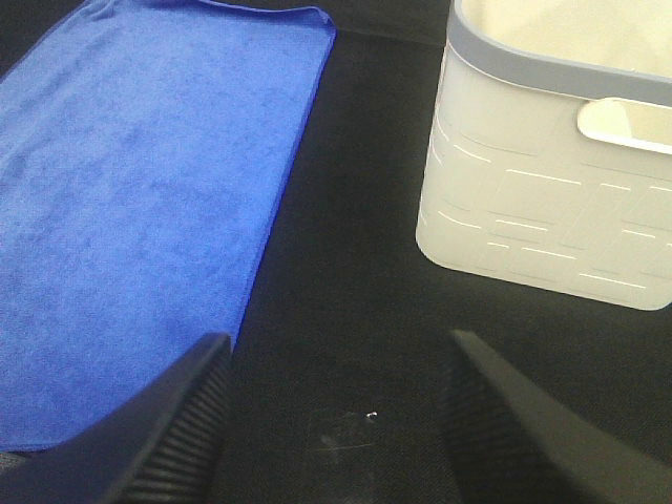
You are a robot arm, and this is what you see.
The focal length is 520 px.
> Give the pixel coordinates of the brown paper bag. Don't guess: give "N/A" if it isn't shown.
N/A
> I need to know if pixel (305, 168) is closer than 40 inches to the camera. Write 1 for yes and 0 for no.
1
> Give a pixel on the towel, and its distance along the optical axis in inches. Don't guess: give "N/A" if it isn't shown.
(135, 177), 19 inches
> What is the direct line distance between pixel (477, 366) and pixel (320, 74)? Roughly is fine.
About 22 inches.
